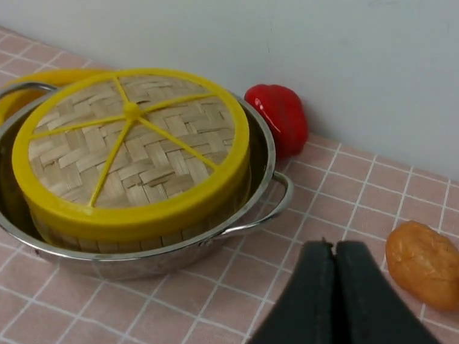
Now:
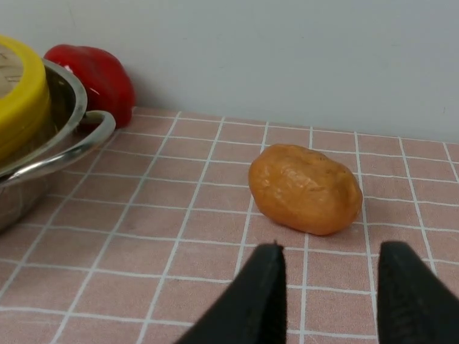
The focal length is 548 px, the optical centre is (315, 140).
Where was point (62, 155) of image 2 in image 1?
[257, 223]
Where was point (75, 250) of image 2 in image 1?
[254, 278]
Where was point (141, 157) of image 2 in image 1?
[306, 191]
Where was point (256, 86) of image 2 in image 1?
[408, 136]
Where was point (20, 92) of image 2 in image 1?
[231, 158]
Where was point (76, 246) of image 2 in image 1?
[255, 274]
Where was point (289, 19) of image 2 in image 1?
[447, 92]
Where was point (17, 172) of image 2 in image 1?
[227, 230]
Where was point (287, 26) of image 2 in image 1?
[444, 97]
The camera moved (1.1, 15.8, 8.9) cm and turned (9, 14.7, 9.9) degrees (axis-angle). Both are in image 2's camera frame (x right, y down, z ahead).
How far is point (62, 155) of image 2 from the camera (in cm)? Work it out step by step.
Match in image 1: (257, 223)
Lens distortion: small
Corrected for the turn = (257, 223) rotated by (-9, -14.7, -9.9) degrees = (128, 345)
Shift in y = 345 − 155 = 190 px
Pixels from centre = 345 − 140 = 205 px
Depth = (focal length × move down − pixels from centre × move ahead) / shift = (548 × 15.8 − 205 × 8.9) / 190 = (8658.4 − 1824.5) / 190 = 6833.9 / 190 = 36.0 cm
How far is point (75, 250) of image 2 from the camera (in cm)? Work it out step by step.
Match in image 1: (254, 278)
Lens distortion: small
Corrected for the turn = (254, 278) rotated by (-9, -14.7, -9.9) degrees = (133, 409)
Shift in y = 409 − 250 = 159 px
Pixels from centre = 409 − 140 = 269 px
Depth = (focal length × move down − pixels from centre × move ahead) / shift = (548 × 15.8 − 269 × 8.9) / 159 = (8658.4 − 2394.1) / 159 = 6264.3 / 159 = 39.4 cm
